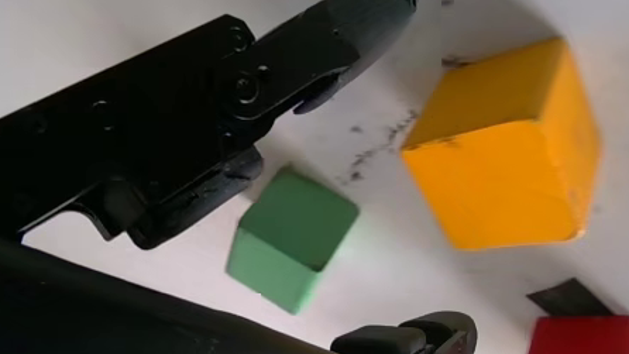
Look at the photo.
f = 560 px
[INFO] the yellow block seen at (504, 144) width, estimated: 2.7 inches
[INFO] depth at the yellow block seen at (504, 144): 6.4 inches
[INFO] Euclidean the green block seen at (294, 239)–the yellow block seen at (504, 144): 4.8 inches
